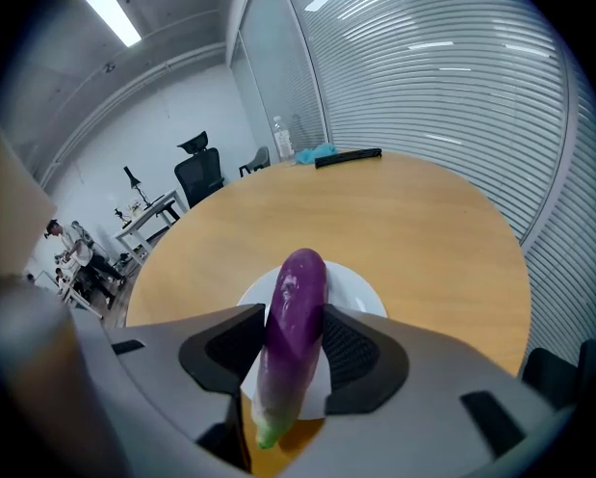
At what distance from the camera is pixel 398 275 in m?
0.148

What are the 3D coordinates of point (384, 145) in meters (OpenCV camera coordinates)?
(0.402, -0.431, 0.543)

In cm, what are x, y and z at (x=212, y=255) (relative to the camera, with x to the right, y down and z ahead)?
(-16.7, 3.4, 25.9)

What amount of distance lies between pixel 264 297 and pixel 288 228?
5.36 inches

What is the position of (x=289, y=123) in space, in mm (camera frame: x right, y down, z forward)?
(-77, -1063, 1130)

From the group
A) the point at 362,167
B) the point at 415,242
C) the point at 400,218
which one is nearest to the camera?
the point at 415,242

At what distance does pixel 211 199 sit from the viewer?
582 millimetres

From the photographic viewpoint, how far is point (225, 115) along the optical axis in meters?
2.002

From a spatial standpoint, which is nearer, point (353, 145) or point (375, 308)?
point (375, 308)

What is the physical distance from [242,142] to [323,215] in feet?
9.910

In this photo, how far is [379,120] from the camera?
0.487 meters

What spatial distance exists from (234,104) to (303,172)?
289.3cm

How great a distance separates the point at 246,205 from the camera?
0.401m

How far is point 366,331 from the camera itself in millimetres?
61

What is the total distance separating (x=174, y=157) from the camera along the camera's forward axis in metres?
1.987

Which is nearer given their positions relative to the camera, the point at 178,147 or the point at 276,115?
the point at 276,115

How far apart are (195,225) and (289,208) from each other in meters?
0.315

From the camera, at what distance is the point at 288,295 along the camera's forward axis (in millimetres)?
99

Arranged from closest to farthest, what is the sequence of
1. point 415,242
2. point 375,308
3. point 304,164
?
point 375,308 → point 415,242 → point 304,164

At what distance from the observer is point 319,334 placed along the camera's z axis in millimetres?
96

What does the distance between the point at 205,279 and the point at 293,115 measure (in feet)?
4.499

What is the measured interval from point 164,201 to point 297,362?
2115mm

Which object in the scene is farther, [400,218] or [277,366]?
[400,218]
